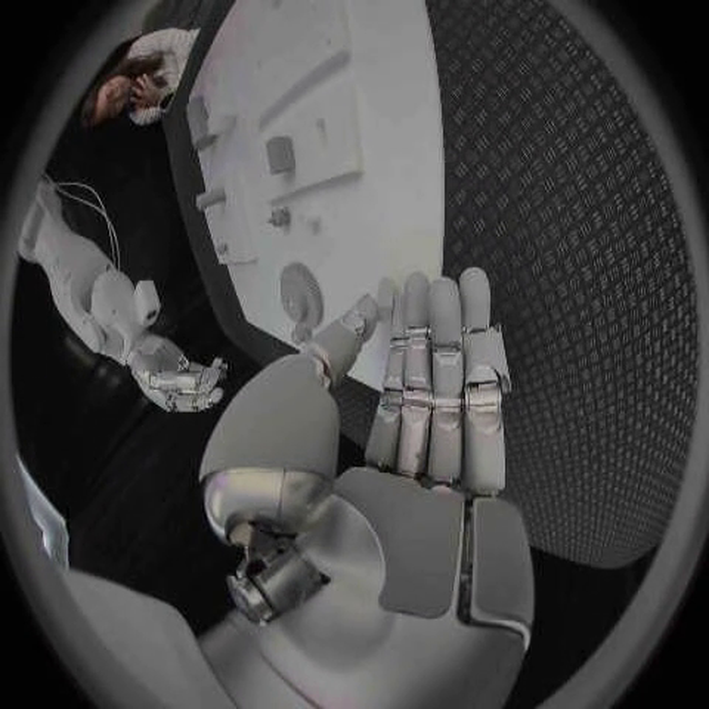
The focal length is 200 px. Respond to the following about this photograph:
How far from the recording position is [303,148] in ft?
0.378

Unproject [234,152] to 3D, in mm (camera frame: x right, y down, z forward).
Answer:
(-145, -190, 162)

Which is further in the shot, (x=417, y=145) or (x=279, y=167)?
(x=279, y=167)

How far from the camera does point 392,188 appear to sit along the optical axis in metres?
0.109

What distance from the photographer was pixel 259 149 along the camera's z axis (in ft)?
0.468

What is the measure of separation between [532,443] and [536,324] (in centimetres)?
9.2

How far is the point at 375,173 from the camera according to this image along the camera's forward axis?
108 millimetres

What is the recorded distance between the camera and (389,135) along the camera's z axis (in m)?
0.091

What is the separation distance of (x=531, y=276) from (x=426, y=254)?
0.065m

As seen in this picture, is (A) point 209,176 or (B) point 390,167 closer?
(B) point 390,167

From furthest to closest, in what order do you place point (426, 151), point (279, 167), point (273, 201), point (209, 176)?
1. point (209, 176)
2. point (273, 201)
3. point (279, 167)
4. point (426, 151)

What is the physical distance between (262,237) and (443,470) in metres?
0.244

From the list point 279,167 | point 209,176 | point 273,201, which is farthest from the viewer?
point 209,176

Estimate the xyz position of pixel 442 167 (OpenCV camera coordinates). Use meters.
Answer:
(0.046, -0.083, 0.088)

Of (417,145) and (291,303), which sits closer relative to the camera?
(417,145)

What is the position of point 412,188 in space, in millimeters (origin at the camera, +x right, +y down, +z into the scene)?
(32, -80, 102)

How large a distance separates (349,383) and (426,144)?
208 millimetres

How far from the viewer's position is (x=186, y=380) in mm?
248

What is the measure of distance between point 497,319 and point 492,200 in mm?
59

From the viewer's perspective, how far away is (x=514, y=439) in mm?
139

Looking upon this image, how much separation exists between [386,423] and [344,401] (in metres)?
0.177

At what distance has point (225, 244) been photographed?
0.246 meters

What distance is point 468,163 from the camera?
0.080 m
